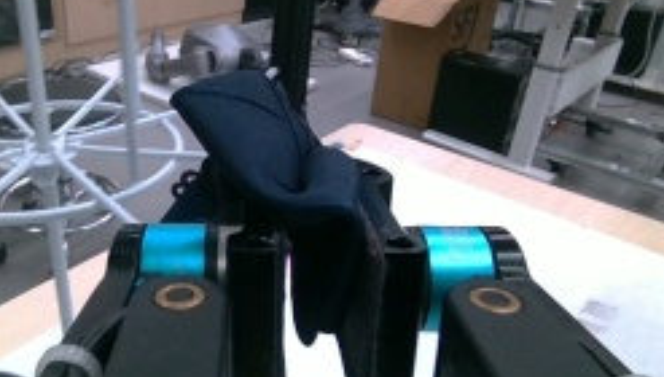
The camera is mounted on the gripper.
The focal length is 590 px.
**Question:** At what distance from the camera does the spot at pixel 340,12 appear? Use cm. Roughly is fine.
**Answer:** 364 cm

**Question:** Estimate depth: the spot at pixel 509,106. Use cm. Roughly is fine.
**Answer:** 219 cm

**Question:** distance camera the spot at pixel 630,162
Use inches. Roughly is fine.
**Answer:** 94 in

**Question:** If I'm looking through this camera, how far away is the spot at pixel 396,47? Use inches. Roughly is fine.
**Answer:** 92 in

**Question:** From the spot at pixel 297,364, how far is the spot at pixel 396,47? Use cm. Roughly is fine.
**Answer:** 207 cm

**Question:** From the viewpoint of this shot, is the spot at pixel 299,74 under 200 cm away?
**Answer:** yes

